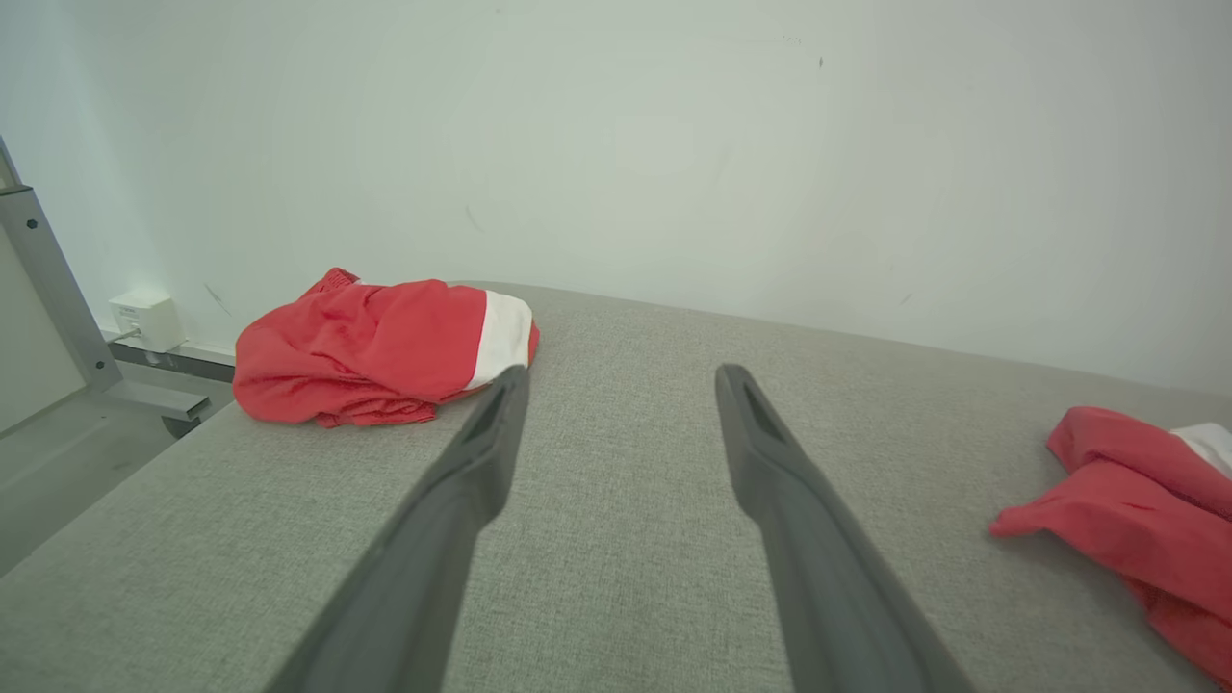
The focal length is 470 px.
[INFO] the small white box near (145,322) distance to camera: 735 millimeters
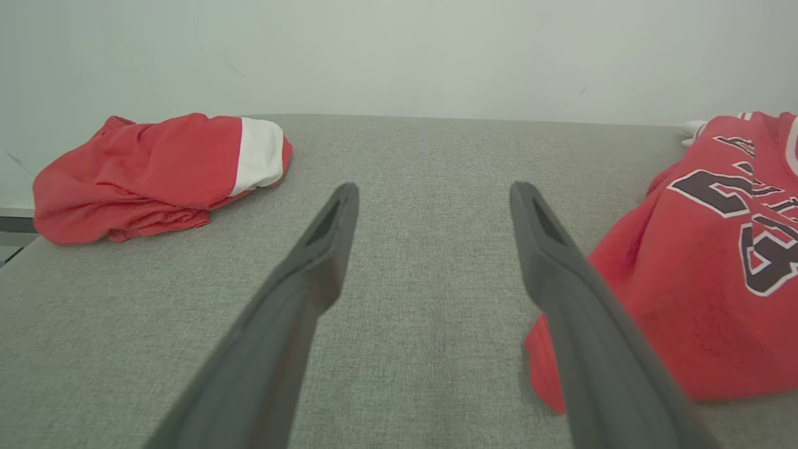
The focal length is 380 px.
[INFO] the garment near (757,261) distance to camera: 224 millimeters
